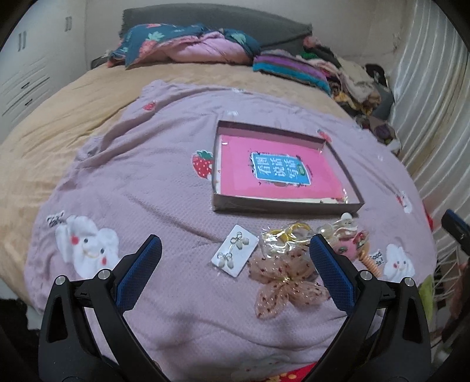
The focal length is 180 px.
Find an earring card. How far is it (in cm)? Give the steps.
Position in the image: (235, 254)
Edges: (223, 242), (248, 259)
Size in the image = √((248 − 223)² + (259 − 242)²) = 30 px
True size ≈ 4.0 cm
Distance from the camera = focal length × true size / size in the image = 180 × 4.0 / 30 = 24.0 cm
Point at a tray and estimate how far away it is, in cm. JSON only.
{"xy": [282, 203], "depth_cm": 26.7}
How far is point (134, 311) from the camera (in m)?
0.159
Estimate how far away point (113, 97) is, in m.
0.536
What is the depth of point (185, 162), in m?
0.334
